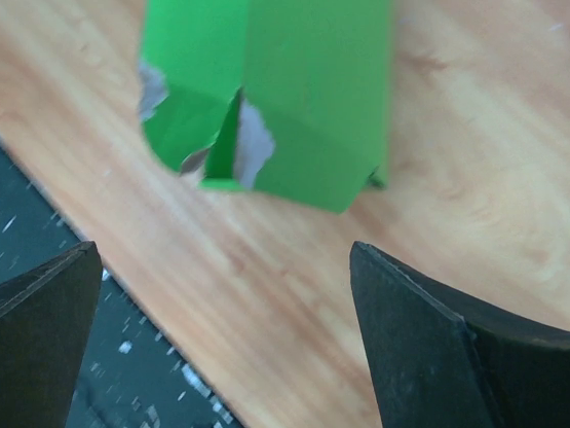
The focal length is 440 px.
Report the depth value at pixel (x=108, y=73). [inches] 9.8
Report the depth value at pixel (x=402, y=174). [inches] 9.4
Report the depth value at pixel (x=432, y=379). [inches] 3.7
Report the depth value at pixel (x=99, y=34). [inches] 9.9
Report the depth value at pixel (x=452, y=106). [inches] 9.3
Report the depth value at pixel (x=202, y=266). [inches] 9.6
